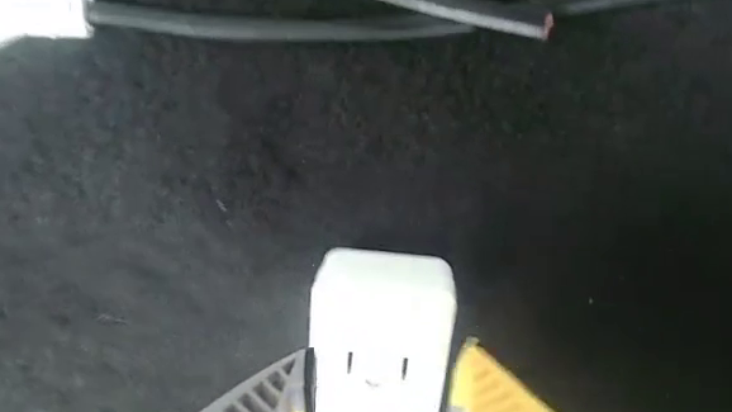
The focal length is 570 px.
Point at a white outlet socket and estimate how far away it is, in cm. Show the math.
Location: (380, 350)
Edge pixels: (314, 361), (446, 372)
Size in pixels = √((446 - 314)² + (372 - 361)²) = 132 px
Real size ≈ 2.8 cm
Distance from the camera = focal length · real size / size in pixels = 570 · 2.8 / 132 = 12.1 cm
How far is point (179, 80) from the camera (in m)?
0.140
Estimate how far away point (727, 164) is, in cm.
12.9
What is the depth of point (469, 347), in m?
0.127
